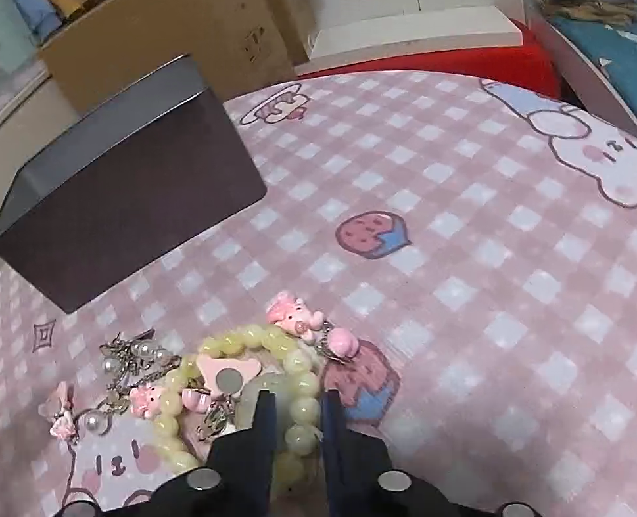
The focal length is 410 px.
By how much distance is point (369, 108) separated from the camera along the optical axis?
24.1 cm

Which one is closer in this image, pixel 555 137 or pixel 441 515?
pixel 441 515

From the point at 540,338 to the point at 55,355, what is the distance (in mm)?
237

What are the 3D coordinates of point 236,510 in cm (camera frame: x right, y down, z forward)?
(-1.6, 4.9, 6.7)

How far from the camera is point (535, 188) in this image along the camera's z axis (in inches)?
6.44

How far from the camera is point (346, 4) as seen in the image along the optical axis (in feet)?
4.01

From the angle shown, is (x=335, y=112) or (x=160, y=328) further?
(x=335, y=112)

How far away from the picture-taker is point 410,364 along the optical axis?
0.13 metres

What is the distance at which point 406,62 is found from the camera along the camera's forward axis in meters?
1.04

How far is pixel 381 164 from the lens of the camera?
203 mm

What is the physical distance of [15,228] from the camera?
0.16 metres

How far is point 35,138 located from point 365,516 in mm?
993

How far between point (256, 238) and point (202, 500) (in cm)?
14.1

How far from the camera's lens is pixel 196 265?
0.20 metres

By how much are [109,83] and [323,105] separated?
0.76 metres

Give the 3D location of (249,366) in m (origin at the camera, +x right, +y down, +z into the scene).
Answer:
(-0.026, 0.040, 0.146)

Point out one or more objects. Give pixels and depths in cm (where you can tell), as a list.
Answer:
- pale yellow bracelet [292, 381]
- desk [528, 269]: 14.0 cm

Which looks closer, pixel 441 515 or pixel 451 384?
pixel 441 515
